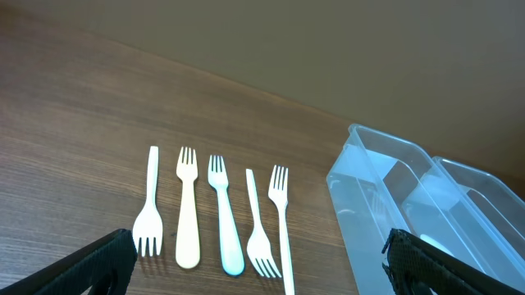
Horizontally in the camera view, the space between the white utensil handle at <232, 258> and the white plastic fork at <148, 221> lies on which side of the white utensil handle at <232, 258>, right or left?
left
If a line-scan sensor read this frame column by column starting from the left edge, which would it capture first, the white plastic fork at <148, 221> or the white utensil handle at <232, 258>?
the white plastic fork
